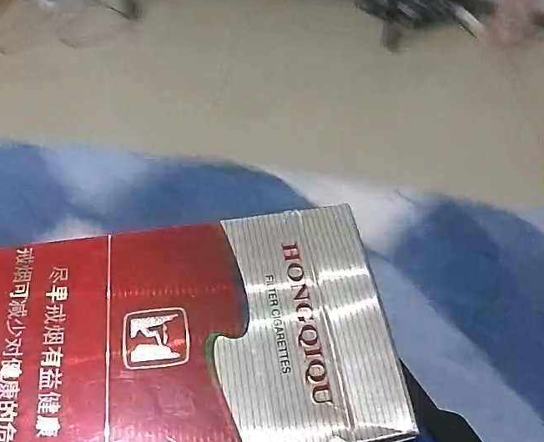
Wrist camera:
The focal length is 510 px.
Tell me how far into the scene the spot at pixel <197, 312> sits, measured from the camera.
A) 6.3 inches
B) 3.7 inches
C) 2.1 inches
B) 3.7 inches
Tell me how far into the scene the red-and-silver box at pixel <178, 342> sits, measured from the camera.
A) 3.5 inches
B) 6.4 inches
A) 3.5 inches
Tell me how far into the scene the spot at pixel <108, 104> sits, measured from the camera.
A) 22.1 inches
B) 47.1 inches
B) 47.1 inches
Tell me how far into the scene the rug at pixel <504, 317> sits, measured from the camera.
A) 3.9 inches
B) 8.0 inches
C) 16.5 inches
B) 8.0 inches
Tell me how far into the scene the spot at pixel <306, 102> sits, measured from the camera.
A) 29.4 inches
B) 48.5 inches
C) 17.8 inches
B) 48.5 inches
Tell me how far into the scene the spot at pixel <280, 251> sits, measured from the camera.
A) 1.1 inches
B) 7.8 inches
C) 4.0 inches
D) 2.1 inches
C) 4.0 inches
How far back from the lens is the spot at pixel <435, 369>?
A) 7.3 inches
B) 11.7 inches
A) 7.3 inches
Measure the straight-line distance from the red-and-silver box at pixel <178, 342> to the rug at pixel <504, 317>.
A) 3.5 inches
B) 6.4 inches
B) 6.4 inches
